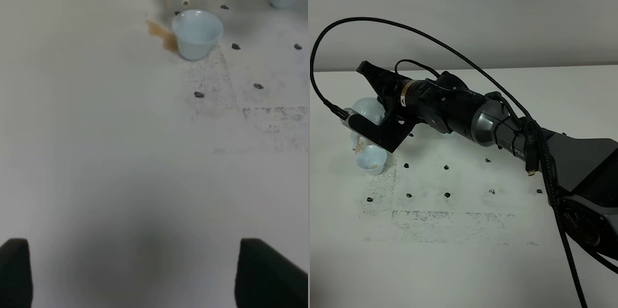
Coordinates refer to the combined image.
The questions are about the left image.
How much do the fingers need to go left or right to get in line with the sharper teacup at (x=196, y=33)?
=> 8cm right
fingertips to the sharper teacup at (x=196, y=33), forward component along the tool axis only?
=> ~39cm
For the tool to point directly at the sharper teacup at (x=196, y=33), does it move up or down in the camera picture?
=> up
